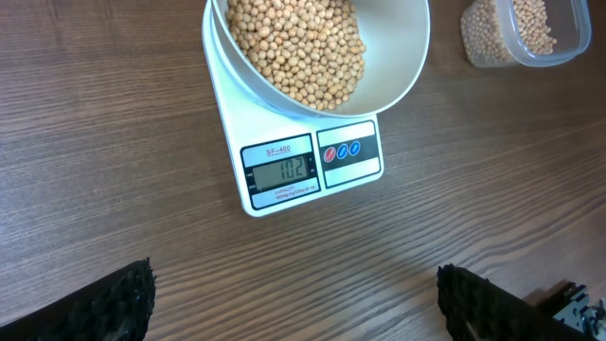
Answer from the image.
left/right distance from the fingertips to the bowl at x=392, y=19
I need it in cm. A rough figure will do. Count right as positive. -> 7
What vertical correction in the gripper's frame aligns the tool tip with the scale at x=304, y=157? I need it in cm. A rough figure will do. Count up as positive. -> -4
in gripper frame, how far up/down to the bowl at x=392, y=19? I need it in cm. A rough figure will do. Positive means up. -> 7
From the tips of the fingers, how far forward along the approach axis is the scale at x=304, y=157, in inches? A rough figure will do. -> 7
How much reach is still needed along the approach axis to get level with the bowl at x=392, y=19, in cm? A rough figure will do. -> 22
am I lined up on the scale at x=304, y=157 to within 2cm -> no
